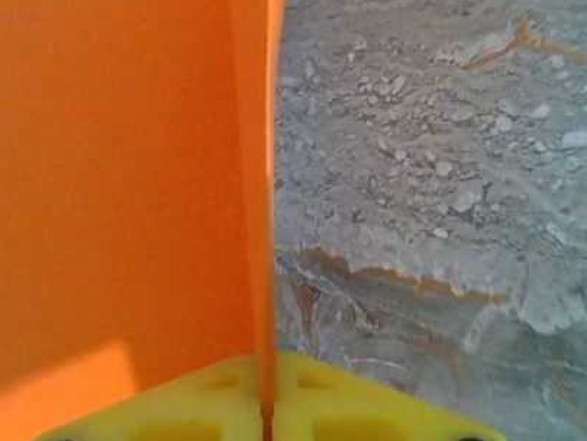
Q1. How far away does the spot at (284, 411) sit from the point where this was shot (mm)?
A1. 72 mm

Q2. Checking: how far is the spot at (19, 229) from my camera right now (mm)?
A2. 129 mm

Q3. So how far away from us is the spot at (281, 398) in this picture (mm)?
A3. 75 mm

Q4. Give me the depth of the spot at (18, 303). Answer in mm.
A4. 132 mm

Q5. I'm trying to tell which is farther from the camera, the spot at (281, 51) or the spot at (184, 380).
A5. The spot at (281, 51)

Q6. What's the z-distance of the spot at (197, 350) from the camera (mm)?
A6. 139 mm

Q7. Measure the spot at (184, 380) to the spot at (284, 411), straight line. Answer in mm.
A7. 16 mm

